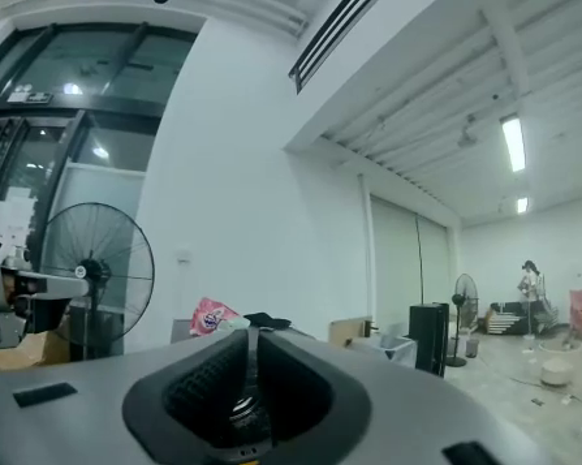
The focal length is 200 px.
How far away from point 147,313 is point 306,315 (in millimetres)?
1317

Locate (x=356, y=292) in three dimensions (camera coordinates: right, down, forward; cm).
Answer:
(73.3, 65.9, 214.6)

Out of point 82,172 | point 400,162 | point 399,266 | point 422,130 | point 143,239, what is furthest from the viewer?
point 399,266

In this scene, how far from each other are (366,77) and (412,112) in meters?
0.912

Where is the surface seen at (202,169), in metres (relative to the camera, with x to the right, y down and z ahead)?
(-0.718, -0.523, 1.475)

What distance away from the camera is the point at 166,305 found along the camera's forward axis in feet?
3.780

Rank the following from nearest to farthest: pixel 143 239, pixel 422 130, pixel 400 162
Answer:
pixel 143 239 < pixel 422 130 < pixel 400 162

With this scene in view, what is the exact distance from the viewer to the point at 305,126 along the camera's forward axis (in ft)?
5.450

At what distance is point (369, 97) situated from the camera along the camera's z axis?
1.593m

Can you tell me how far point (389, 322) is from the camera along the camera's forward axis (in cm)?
274.8

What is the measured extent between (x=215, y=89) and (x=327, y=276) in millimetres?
2246

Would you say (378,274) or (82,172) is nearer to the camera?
(82,172)

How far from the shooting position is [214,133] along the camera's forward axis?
1589 mm

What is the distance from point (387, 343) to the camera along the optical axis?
1.927m

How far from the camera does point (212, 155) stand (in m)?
1.544

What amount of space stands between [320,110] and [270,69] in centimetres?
144.2

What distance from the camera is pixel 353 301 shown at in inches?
82.67

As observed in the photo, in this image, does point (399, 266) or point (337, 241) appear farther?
point (399, 266)

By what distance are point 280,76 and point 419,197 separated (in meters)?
3.125

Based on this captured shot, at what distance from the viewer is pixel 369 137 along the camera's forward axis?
216.1 cm

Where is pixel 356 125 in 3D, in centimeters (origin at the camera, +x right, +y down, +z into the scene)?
(72.9, -113.9, 198.1)

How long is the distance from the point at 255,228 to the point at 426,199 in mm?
3634

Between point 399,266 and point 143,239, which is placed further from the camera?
point 399,266
